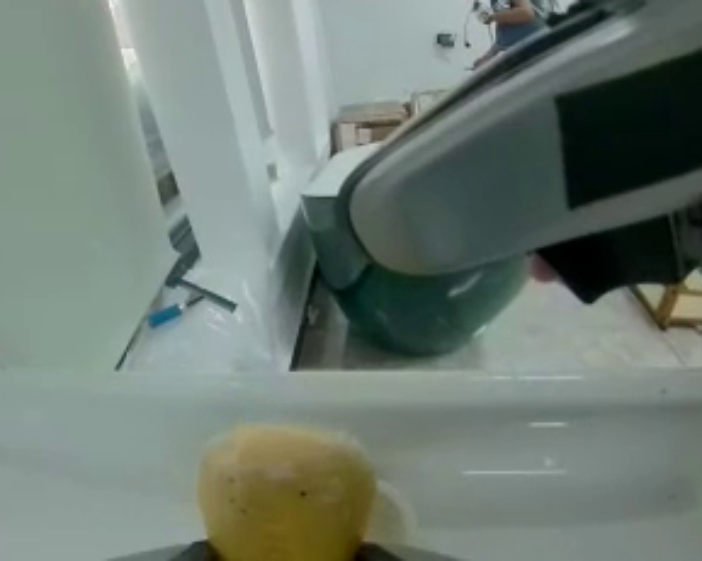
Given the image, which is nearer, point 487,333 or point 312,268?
point 487,333

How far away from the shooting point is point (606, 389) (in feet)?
0.525

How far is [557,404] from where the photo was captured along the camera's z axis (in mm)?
159

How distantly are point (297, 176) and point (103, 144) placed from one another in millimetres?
1249

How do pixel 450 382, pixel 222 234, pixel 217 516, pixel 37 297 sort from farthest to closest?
pixel 222 234
pixel 37 297
pixel 450 382
pixel 217 516

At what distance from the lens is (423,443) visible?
0.153m

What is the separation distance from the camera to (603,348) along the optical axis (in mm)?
1423

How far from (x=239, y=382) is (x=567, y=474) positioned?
161 millimetres

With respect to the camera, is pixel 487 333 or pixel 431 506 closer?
pixel 431 506

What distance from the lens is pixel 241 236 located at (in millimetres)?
1052

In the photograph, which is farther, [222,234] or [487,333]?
[487,333]

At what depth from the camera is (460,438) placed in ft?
0.501

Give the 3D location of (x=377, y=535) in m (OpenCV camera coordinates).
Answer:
(0.014, 0.098, 0.122)

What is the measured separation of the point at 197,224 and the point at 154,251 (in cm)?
17.2

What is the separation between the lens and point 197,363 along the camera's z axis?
0.664 meters

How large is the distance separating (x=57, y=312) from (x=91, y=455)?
19.96 inches

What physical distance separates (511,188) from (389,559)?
83 millimetres

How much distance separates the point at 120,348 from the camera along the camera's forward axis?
67.7cm

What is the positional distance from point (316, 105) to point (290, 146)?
88.0cm

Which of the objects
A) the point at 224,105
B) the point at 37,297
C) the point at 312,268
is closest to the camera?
the point at 37,297

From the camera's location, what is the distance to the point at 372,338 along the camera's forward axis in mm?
1394

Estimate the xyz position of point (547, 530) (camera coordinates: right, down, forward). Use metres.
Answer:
(0.085, 0.096, 0.122)

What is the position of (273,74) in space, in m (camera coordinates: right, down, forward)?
(-0.348, -1.039, 1.752)
